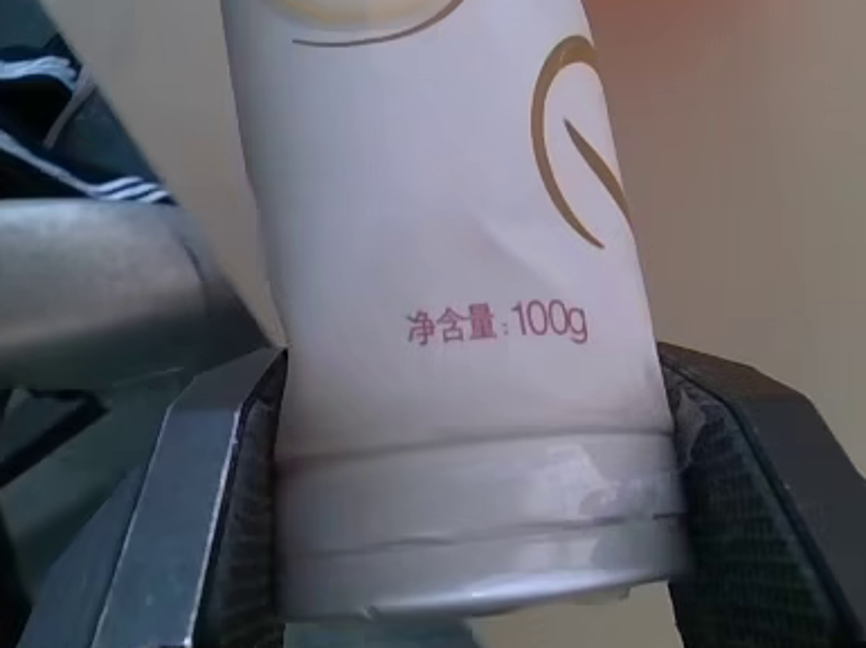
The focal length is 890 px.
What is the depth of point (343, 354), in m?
0.082
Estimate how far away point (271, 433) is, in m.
0.084
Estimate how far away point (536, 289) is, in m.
0.080
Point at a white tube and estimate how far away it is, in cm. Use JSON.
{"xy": [477, 462], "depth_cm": 7.5}
